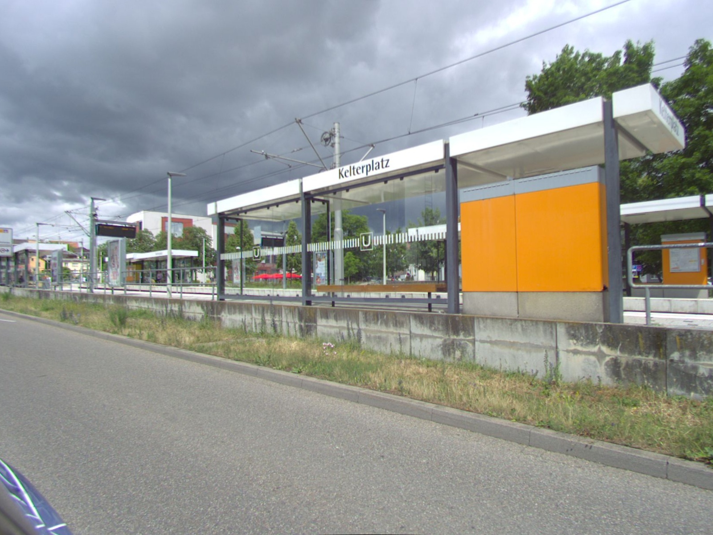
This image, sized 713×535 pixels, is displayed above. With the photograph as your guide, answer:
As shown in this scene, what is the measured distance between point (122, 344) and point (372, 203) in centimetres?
634

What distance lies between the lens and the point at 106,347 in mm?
9916

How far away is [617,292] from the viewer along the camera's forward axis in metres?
5.18

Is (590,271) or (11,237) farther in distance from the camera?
(11,237)

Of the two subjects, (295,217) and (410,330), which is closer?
(410,330)

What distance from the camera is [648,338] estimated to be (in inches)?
194

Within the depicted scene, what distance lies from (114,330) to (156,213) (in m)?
76.6

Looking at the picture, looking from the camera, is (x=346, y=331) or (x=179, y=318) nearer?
(x=346, y=331)

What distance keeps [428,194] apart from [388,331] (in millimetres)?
3588

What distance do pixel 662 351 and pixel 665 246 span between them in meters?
1.15

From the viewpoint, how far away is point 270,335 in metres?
10.1

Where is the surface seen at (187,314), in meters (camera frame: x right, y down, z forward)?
(-4.86, 1.34, 13.06)

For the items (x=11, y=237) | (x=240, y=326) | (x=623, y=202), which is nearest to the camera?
(x=623, y=202)

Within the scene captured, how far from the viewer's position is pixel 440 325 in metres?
6.88

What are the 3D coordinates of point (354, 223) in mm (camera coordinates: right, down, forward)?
(-311, -6916, 71614)

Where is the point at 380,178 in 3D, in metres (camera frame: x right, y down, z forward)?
(0.44, -1.59, 8.12)

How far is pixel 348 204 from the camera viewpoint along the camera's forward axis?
35.9 ft

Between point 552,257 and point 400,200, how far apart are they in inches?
200

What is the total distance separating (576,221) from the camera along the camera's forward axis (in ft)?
18.4

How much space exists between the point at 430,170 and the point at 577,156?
7.74 feet

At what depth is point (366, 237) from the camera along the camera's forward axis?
8221 millimetres

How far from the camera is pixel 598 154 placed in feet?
22.5

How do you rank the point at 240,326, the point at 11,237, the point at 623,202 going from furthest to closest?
1. the point at 11,237
2. the point at 240,326
3. the point at 623,202
